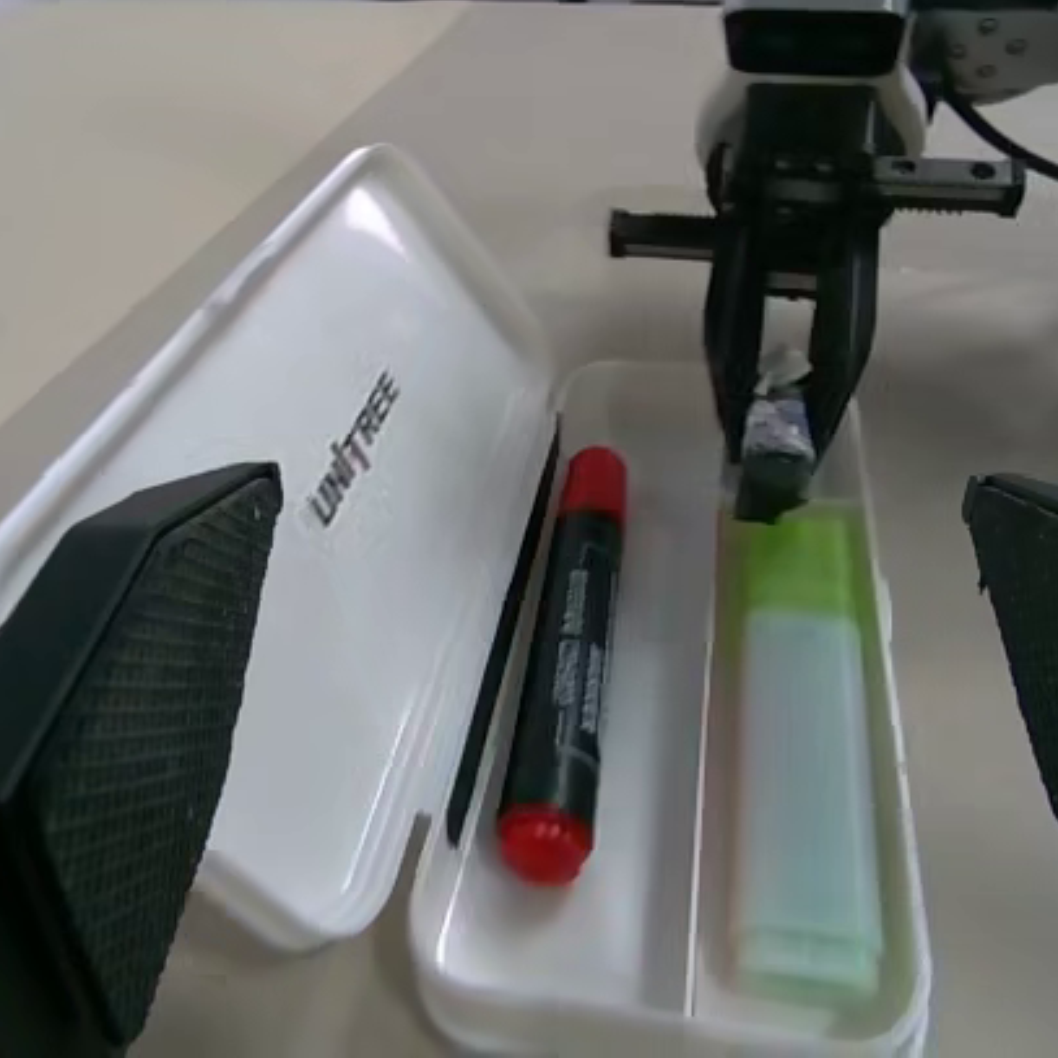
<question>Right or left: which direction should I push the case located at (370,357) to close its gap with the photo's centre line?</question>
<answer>Right.</answer>
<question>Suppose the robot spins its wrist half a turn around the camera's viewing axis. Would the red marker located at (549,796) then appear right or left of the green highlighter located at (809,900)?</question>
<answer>Right.</answer>
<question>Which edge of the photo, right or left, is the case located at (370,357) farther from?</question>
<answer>Right.</answer>
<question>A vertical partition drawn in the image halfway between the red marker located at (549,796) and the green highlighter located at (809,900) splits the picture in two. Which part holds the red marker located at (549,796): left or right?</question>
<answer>Left.</answer>
